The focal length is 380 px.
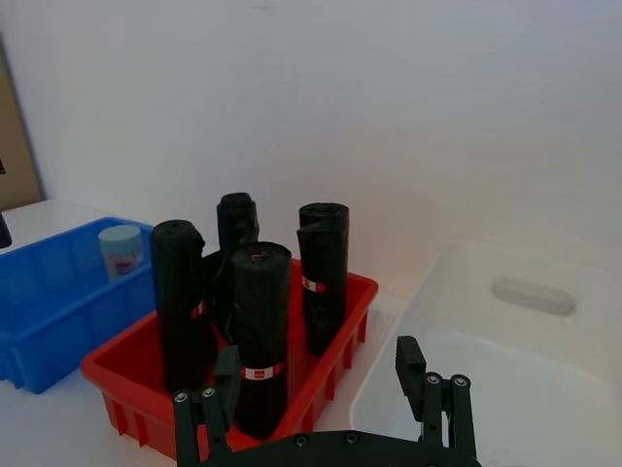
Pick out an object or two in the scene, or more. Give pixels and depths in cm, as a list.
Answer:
- blue box [49,303]: 48.3 cm

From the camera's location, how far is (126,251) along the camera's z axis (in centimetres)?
47.9

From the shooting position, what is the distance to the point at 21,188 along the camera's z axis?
0.789 meters

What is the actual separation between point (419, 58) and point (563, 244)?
0.826 feet

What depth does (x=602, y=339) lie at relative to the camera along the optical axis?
36.7 centimetres

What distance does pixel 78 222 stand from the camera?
0.714 metres

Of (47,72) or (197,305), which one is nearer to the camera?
(197,305)

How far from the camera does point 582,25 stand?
33.7 centimetres

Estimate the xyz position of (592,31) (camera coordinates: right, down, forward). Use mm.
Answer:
(250, -179, 336)

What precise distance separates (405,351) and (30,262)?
0.500m

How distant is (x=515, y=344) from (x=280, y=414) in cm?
26.8

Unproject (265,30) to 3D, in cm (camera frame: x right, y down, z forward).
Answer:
(-5.5, -25.5, 47.7)

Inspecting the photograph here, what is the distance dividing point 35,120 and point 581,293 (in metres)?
0.942

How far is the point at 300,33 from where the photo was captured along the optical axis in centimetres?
45.8

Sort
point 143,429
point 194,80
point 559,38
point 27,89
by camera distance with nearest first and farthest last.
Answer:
point 143,429 < point 559,38 < point 194,80 < point 27,89

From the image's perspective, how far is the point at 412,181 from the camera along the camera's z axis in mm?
459

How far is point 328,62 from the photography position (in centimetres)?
45.4

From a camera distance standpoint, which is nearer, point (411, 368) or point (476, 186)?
point (411, 368)
